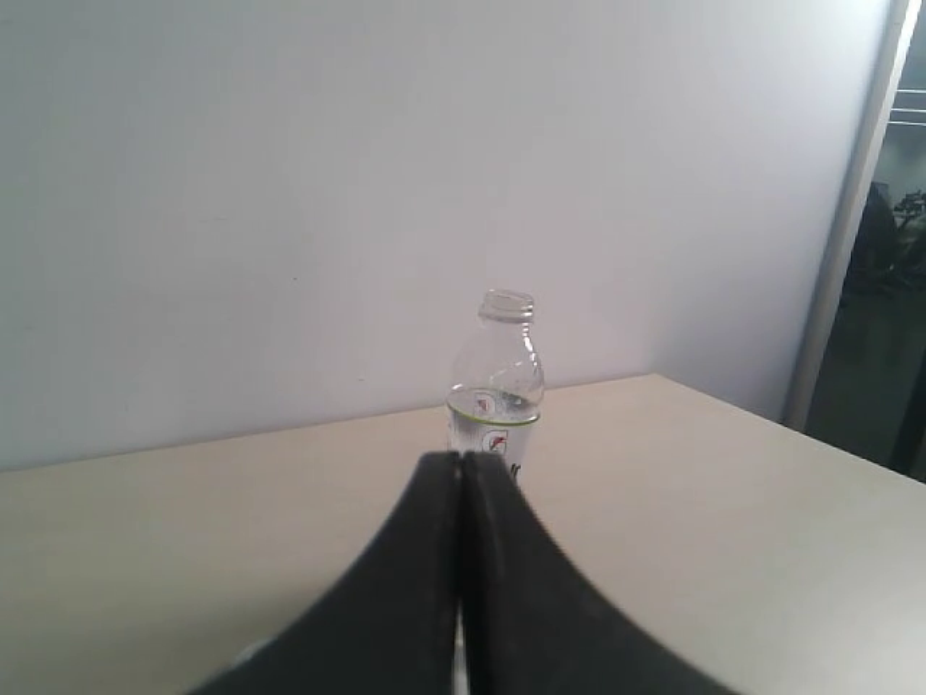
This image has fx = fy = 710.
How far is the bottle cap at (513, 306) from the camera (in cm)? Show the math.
Actual size ~ 3.6 cm
Edge pixels: (482, 306), (533, 306)
Size in the image = 533 - 482 = 51 px
Depth = focal length * actual size / size in the image = 710 * 3.6 / 51 = 50.1 cm
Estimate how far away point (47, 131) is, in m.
0.540
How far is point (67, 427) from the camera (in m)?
0.626
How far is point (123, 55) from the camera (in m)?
0.554
